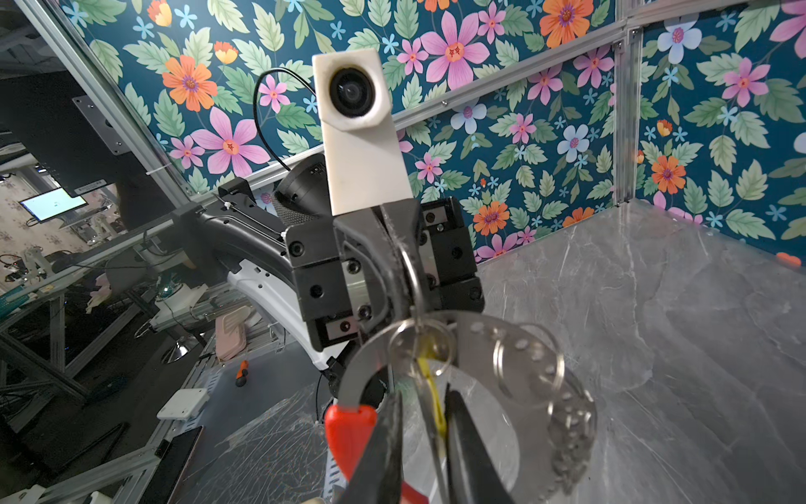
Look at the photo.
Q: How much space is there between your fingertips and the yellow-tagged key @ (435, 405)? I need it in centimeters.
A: Approximately 1.4 centimeters.
